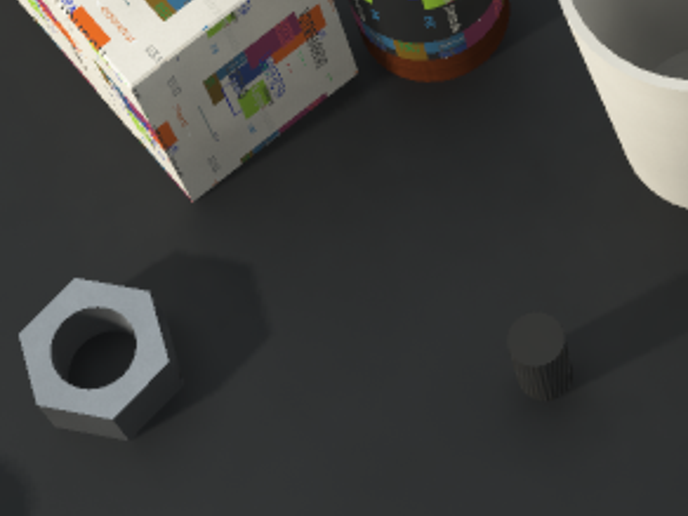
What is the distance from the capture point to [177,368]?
76.2cm

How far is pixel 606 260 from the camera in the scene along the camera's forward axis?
759 millimetres

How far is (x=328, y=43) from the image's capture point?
0.77 metres

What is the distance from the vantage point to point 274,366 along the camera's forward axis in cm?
76.3
